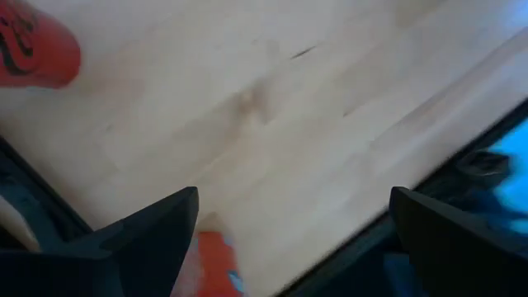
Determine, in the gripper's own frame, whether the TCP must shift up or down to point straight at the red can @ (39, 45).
up
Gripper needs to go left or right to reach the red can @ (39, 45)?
left
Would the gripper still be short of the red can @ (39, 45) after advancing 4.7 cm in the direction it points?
yes
